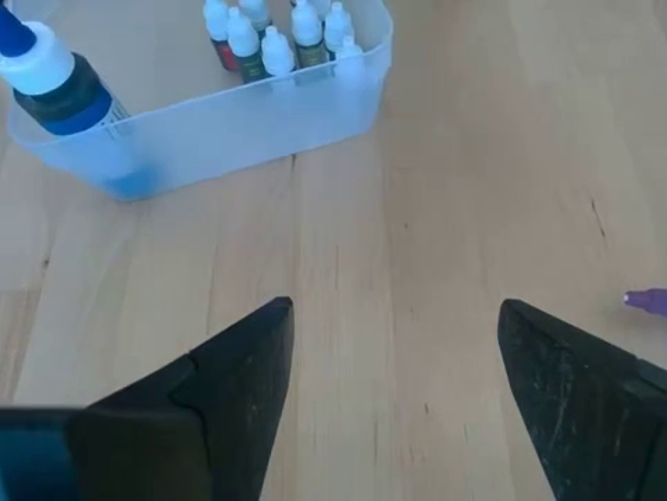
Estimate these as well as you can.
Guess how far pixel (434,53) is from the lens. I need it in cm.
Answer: about 29.0 cm
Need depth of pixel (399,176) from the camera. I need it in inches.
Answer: about 10.1 in
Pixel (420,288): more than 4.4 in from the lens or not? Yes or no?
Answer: yes
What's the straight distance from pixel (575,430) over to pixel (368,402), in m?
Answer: about 0.144 m
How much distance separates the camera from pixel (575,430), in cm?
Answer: about 7.3 cm
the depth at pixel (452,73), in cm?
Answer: about 28.2 cm
